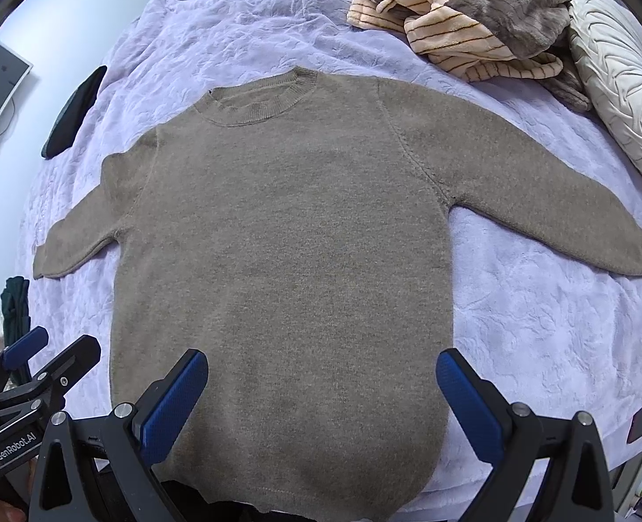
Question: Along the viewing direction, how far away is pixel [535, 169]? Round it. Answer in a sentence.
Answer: Its depth is about 0.23 m.

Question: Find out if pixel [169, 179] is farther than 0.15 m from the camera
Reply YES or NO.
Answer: YES.

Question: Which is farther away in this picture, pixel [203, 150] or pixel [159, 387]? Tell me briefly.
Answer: Probably pixel [203, 150].

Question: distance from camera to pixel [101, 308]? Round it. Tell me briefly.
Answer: 0.30 m.

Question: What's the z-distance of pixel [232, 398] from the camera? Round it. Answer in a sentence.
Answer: I'd say 0.23 m.

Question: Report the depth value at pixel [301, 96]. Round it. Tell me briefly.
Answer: Around 0.31 m.

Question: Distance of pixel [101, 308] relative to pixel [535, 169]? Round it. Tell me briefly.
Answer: roughly 0.60 m

